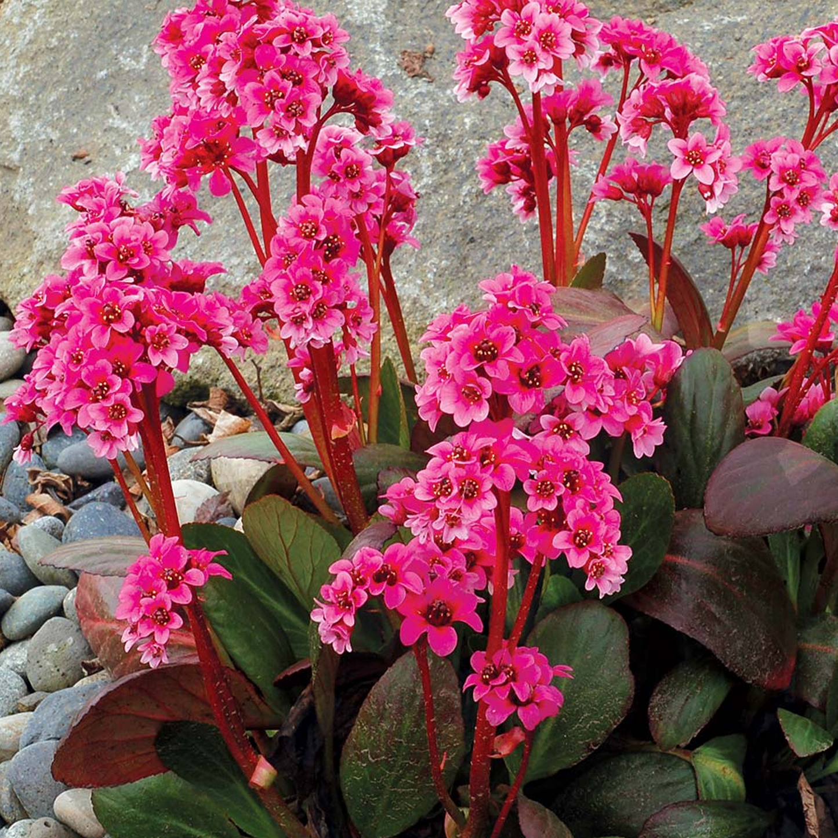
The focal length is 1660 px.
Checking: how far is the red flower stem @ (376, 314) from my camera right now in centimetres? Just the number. 81.8
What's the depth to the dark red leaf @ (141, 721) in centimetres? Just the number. 72.6
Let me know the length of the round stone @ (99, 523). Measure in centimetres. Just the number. 4.2
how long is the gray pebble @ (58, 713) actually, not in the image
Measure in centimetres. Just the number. 5.4
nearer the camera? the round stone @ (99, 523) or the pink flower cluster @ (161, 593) pink flower cluster
